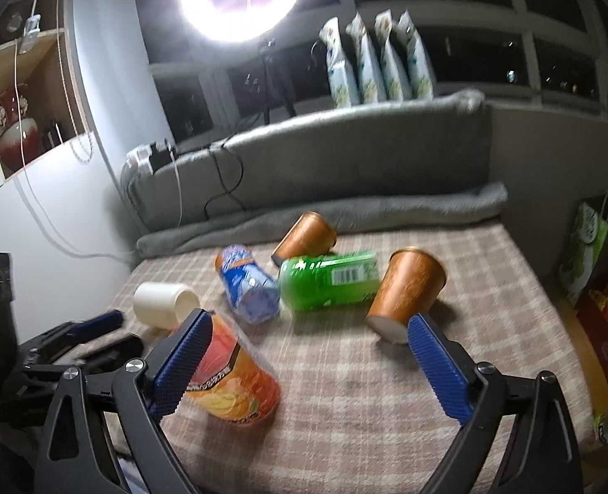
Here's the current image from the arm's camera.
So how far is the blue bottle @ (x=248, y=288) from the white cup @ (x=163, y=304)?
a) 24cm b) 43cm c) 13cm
c)

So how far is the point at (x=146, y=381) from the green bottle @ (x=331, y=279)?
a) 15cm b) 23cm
b)

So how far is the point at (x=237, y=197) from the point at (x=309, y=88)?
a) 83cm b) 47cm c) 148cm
a)

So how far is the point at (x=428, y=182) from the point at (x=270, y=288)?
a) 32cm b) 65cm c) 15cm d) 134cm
a)

